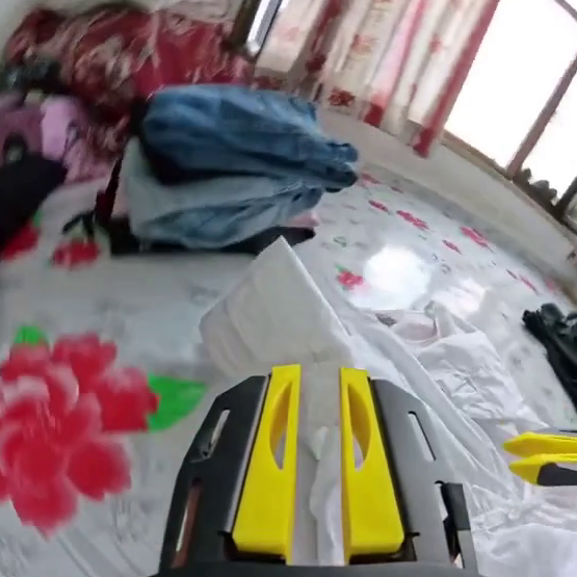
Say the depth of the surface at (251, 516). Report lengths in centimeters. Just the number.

5.5

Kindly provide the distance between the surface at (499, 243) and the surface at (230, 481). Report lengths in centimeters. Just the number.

196.6

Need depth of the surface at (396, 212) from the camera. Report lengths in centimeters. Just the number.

102.3

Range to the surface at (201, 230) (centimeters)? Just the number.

40.0

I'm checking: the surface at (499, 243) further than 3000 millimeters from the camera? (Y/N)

N

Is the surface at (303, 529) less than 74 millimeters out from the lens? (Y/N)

N

